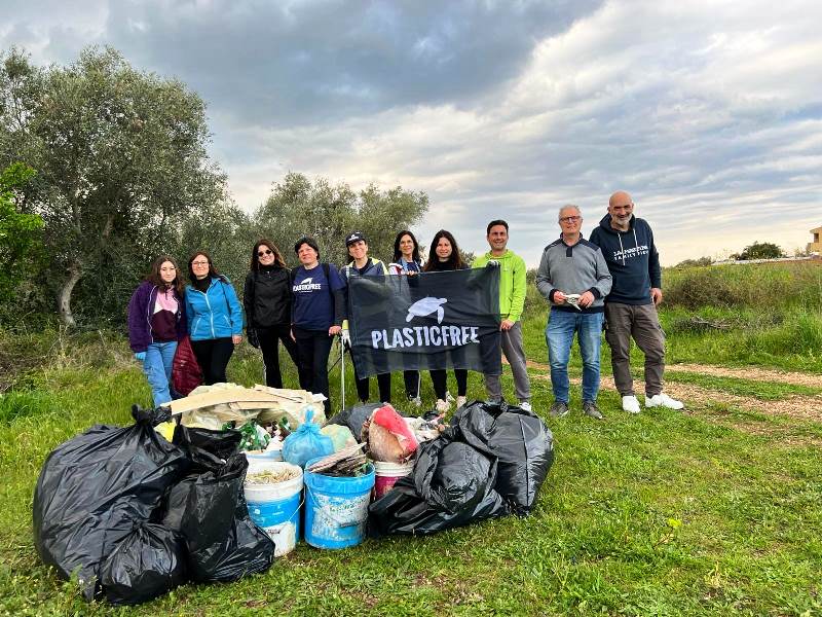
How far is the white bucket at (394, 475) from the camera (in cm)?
316.4
